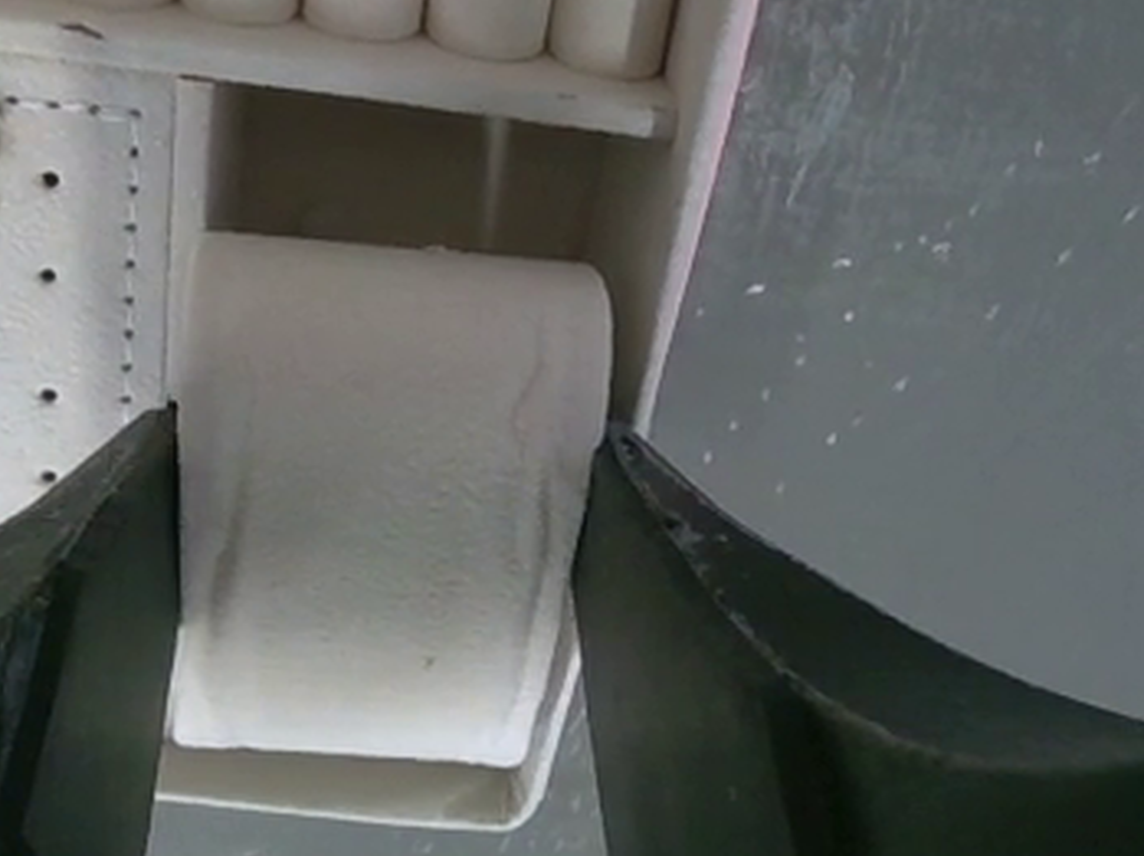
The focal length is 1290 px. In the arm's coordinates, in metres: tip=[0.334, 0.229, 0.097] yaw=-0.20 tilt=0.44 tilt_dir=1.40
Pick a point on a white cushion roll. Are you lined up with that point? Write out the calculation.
White cushion roll: pixel (385, 513)
Spot straight below the gripper: (384, 434)
Error right in the picture ≈ 0.001 m
Error up in the picture ≈ 0.001 m
Picture right, in the arm's axes = (cos(yaw), sin(yaw)) = (cos(-0.20), sin(-0.20)) = (0.980, -0.199)
Picture up, in the arm's axes = (-sin(yaw), cos(yaw)) = (0.199, 0.980)
Move = error right × picture right + error up × picture up = 0.001 × (0.980, -0.199) + 0.001 × (0.199, 0.980) = (0.001, 0.001) m
Target = tip + move = (0.334, 0.229) + (0.001, 0.001) = (0.335, 0.230) m
Length of the move = √(0.001² + 0.001²) = 0.001 m
Lined up (within 0.02 m)? 0.001 < 0.02, so yes
